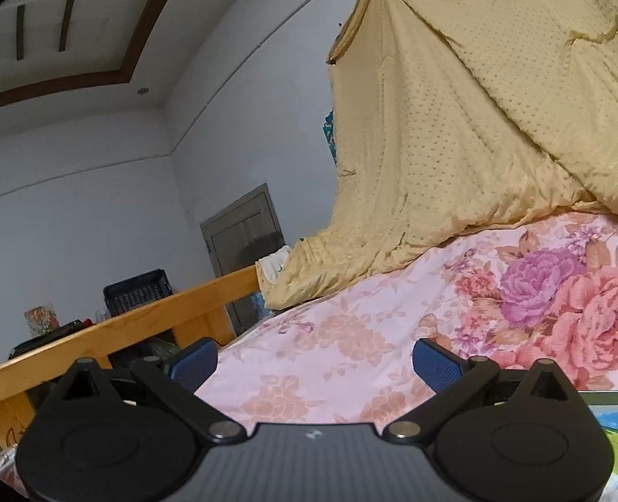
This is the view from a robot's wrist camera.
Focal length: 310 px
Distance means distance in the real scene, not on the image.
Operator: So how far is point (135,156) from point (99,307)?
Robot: 1.237 meters
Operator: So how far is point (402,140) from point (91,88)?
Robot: 2.319 meters
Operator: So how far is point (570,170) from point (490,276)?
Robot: 0.233 meters
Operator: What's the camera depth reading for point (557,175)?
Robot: 0.361 meters
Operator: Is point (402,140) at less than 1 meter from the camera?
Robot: yes
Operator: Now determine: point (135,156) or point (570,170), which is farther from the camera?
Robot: point (135,156)
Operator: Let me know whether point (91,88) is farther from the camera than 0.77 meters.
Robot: yes
